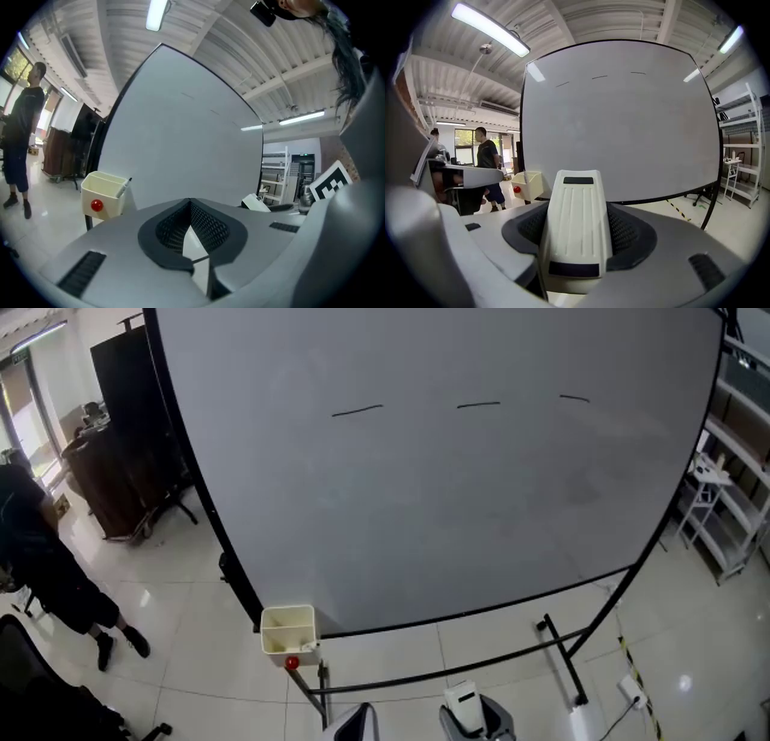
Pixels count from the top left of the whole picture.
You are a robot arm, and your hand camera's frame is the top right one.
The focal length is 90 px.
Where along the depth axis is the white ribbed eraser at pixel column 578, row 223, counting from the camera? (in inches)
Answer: 2.7 in
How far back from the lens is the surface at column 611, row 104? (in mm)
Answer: 330 mm
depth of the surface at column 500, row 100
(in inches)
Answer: 87.3 in
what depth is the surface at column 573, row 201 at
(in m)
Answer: 0.086 m
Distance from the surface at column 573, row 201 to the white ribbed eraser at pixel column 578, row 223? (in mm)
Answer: 22 mm
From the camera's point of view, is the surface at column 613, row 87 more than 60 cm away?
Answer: no
